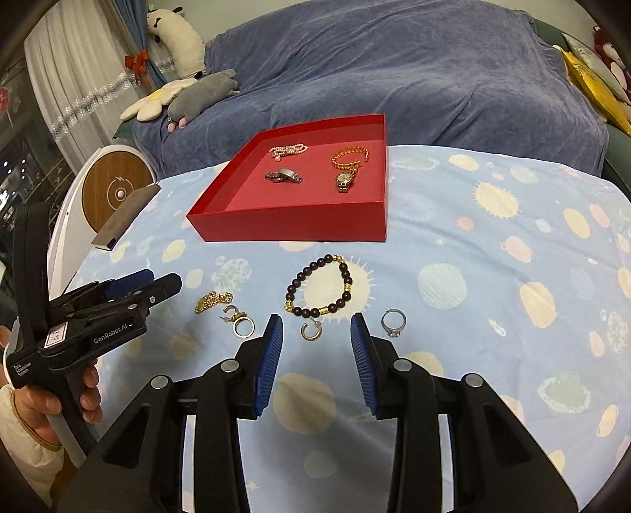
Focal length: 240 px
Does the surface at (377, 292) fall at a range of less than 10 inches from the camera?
Yes

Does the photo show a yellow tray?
No

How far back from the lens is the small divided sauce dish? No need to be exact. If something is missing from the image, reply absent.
absent

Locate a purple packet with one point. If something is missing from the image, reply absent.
absent

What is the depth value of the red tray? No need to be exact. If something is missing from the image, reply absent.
10 inches

